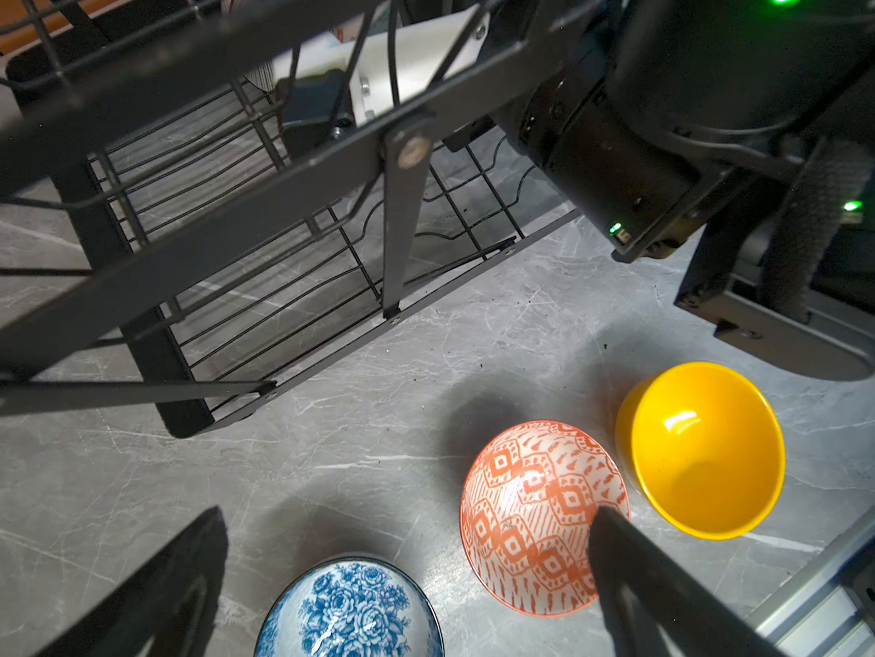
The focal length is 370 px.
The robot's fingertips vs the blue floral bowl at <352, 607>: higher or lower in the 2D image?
higher
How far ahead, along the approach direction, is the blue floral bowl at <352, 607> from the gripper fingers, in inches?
about 3.9 in
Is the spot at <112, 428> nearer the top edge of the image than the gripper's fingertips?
yes
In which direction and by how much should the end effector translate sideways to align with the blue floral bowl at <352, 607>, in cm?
left 4.2 cm
